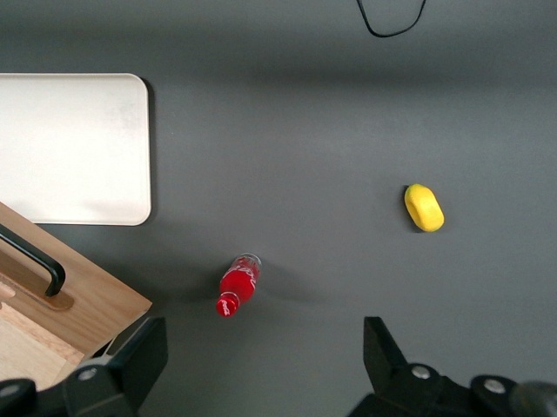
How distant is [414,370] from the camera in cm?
9.6

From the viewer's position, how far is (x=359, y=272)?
617mm

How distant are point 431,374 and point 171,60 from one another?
2.057ft

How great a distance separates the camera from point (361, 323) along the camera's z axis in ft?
2.062

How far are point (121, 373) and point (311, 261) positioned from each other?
526 millimetres

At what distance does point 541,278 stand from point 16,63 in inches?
40.41

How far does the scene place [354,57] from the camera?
0.574 m

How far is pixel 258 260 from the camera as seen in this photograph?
0.618 metres

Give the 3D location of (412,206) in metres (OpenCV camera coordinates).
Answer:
(0.219, -0.004, 0.563)

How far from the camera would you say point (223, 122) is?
0.595 m

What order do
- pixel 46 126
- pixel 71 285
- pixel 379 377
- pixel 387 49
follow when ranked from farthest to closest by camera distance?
1. pixel 46 126
2. pixel 387 49
3. pixel 71 285
4. pixel 379 377

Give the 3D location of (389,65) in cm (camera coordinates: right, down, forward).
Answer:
(18.4, -24.7, 57.3)

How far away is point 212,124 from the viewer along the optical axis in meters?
0.596

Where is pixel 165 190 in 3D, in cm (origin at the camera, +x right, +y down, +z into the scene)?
(-21.4, -3.3, 61.3)

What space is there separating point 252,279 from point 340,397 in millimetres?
330

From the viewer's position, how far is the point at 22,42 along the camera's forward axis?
0.591 metres

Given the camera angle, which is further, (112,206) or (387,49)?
(112,206)

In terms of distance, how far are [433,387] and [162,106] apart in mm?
612

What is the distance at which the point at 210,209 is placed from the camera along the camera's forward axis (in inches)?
24.17

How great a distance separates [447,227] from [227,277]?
399mm

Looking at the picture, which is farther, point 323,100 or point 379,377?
point 323,100

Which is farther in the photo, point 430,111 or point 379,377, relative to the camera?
point 430,111

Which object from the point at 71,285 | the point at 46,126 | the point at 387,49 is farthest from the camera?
the point at 46,126
